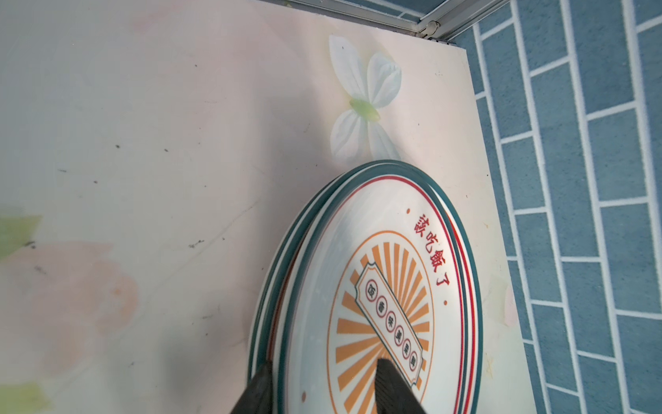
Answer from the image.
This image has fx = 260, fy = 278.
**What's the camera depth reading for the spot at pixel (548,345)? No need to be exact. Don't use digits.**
Three hundred eighty millimetres

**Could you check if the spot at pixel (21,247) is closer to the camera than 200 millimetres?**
Yep

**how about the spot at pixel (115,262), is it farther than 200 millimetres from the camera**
Nope

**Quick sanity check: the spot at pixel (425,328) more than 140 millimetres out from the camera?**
Yep

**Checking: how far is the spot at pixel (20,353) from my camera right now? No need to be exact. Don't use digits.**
Seventy-seven millimetres

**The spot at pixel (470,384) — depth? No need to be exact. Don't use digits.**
Two hundred five millimetres

